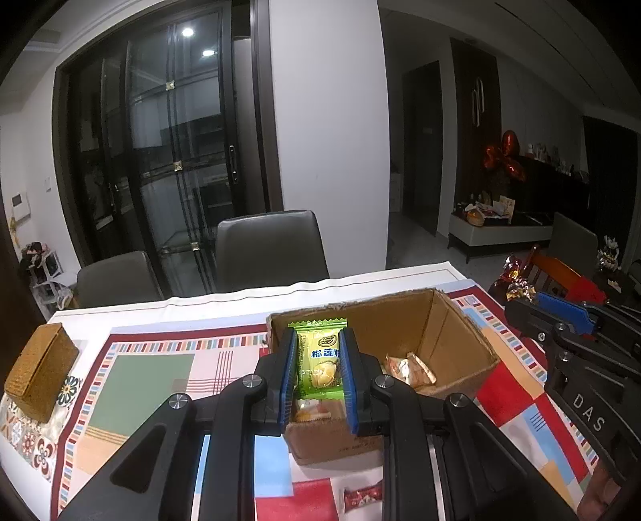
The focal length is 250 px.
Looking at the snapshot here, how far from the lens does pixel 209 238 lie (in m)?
1.396

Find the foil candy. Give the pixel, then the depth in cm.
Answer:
[517, 280], 12.2 cm

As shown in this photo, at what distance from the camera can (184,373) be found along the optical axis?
0.380m

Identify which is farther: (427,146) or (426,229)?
(426,229)

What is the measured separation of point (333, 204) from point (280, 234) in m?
0.541

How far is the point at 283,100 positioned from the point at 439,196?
2115 millimetres

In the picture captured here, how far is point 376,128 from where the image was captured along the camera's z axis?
3.606 feet

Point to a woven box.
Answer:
(38, 370)

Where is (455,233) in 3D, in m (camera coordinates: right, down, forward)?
(1.383, -0.393, 2.178)

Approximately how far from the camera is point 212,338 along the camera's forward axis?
0.466 metres

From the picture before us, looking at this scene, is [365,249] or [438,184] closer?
[365,249]

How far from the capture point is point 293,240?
84.1 centimetres

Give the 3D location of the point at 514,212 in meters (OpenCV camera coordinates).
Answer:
(2.185, -0.665, 2.026)

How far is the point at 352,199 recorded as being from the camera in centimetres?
127.7

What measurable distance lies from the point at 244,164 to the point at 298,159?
0.988 feet

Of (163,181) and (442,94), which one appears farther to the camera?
(442,94)

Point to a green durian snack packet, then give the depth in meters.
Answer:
(321, 358), 0.108 meters

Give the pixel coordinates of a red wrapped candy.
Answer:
[361,497]

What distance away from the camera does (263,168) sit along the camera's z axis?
3.873 feet

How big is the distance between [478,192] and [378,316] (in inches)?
100.40

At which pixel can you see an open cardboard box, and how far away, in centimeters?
[461, 336], 26.5 centimeters

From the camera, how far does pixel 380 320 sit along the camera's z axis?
320 mm
